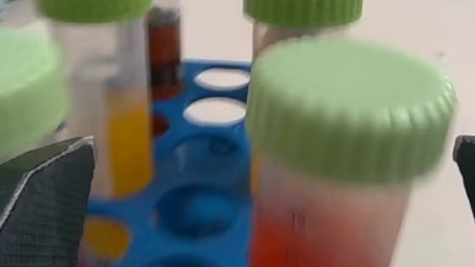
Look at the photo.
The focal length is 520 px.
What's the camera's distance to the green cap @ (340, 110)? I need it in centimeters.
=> I'd say 8.1 centimeters.
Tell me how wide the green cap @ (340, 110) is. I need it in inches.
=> Close to 1.3 inches.
